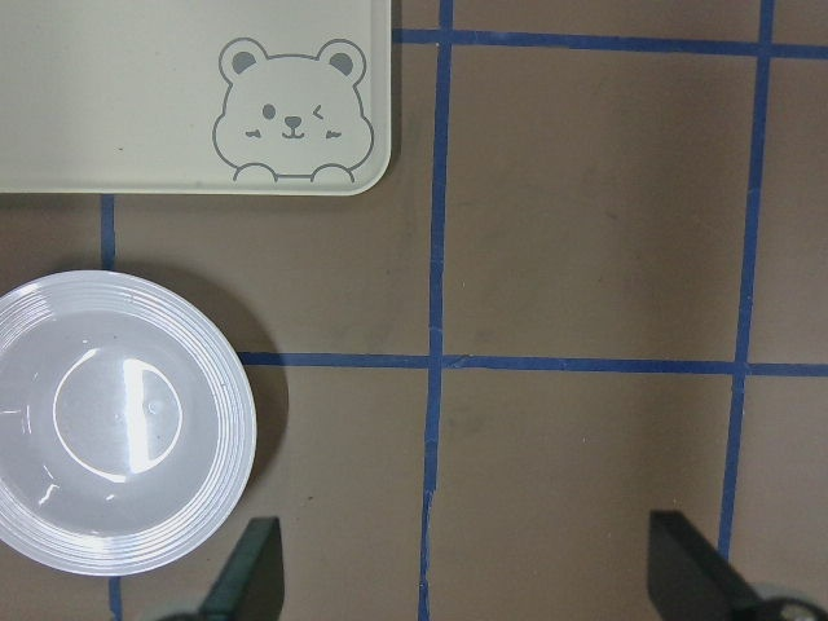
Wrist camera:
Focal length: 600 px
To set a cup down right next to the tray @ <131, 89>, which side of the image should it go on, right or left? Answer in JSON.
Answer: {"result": "left"}
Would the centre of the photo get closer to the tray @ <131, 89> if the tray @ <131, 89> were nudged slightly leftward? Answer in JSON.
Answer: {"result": "no"}
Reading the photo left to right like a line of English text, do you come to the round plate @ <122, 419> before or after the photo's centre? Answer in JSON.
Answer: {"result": "before"}
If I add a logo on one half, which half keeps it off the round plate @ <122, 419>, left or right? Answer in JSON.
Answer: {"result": "right"}
